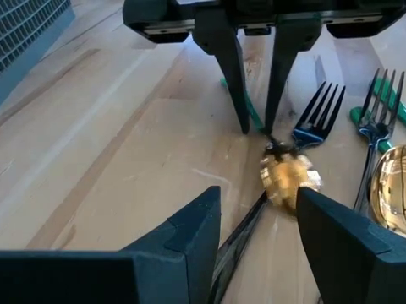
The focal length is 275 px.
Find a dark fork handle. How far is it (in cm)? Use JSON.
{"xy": [238, 240], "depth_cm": 14.7}
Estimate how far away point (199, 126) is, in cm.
22.2
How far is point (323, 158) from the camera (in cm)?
19.0
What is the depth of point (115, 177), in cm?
18.5
